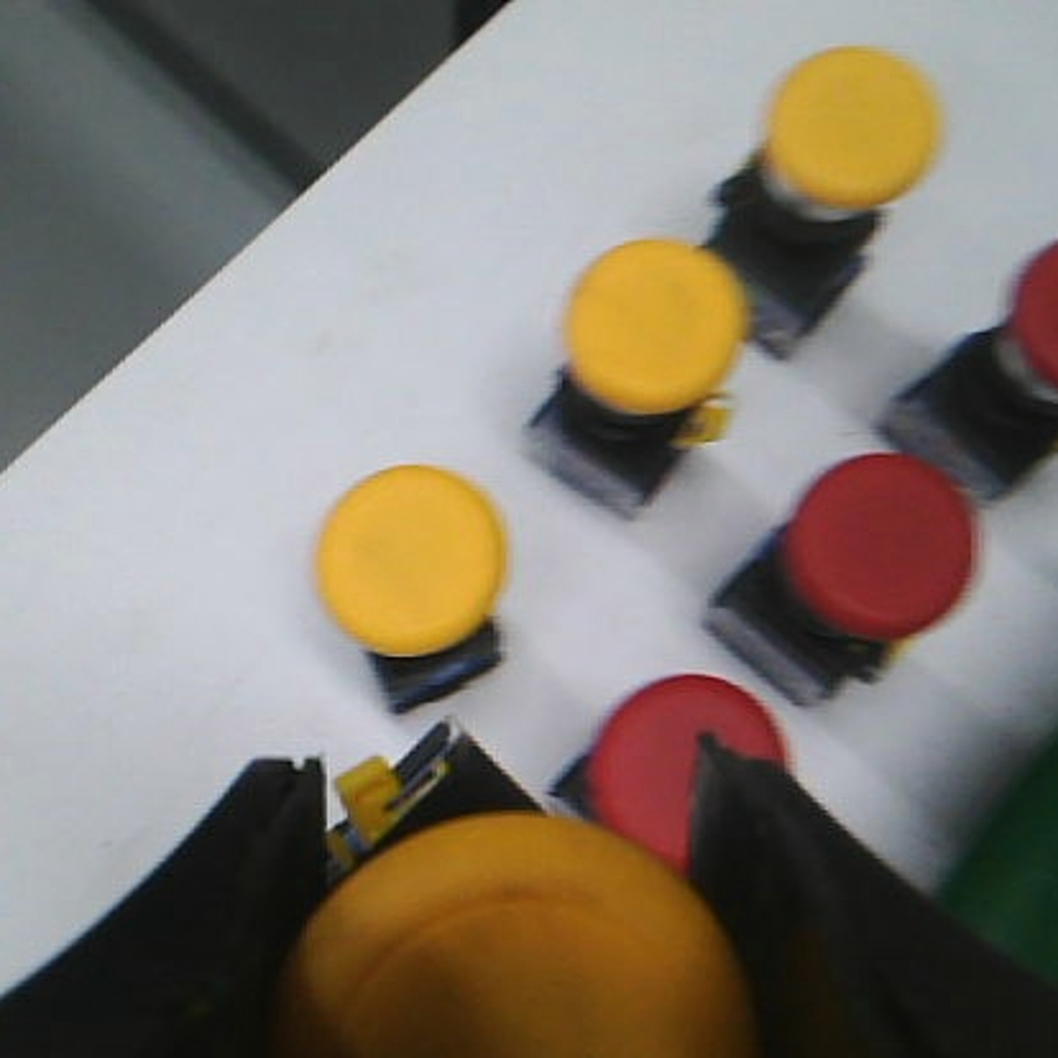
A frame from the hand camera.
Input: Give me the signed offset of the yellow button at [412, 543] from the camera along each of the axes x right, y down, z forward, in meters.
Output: (-0.018, -0.003, 0.243)
